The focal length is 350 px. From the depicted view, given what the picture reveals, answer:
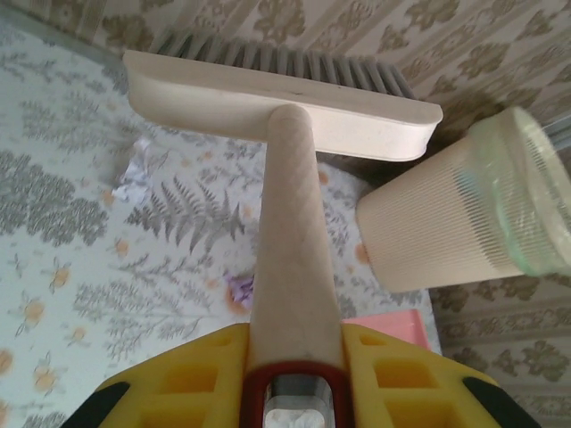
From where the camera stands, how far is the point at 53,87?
0.380 meters

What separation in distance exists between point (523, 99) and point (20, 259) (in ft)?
2.463

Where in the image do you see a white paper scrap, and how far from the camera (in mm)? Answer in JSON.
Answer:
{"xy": [134, 169], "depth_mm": 368}

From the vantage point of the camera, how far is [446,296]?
0.780m

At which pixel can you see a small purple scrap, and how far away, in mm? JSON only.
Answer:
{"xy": [239, 287], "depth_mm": 443}

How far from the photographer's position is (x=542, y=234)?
0.433 metres

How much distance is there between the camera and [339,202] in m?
0.652

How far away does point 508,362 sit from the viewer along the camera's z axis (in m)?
0.653

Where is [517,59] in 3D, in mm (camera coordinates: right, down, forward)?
(346, -234, 519)

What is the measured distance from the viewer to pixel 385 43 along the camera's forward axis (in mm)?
480

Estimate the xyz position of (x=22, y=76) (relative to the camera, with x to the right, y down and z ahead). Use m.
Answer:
(-0.281, -0.146, 0.363)

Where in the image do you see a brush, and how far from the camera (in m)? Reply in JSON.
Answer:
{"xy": [287, 241], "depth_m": 0.096}

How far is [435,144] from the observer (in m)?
0.703

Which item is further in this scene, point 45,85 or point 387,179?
point 387,179

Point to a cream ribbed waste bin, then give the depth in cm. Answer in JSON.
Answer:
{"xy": [446, 222], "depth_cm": 53.0}

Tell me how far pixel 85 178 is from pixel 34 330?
155 millimetres

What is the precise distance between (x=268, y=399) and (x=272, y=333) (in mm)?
13

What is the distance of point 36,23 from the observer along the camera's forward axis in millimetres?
400

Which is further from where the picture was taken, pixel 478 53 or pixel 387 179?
pixel 387 179

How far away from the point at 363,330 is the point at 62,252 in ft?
1.119

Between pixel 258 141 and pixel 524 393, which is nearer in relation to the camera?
pixel 258 141
